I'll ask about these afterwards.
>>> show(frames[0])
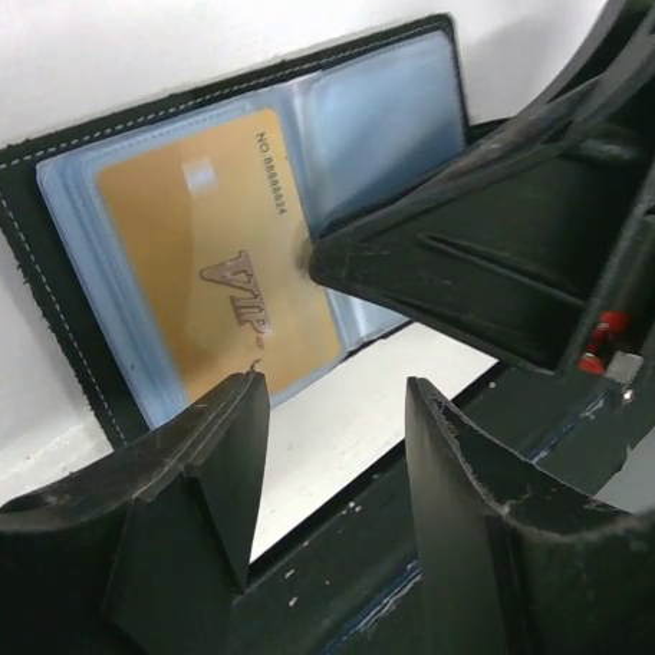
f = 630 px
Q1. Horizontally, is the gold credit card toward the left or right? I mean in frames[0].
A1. left

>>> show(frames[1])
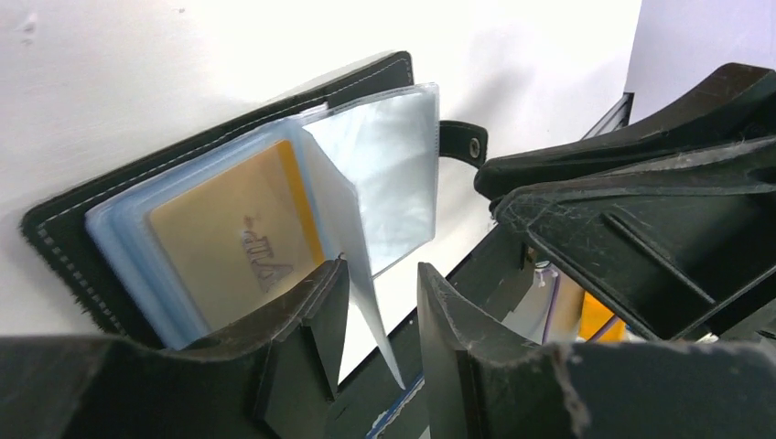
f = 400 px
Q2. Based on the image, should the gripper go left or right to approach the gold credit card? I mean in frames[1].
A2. left

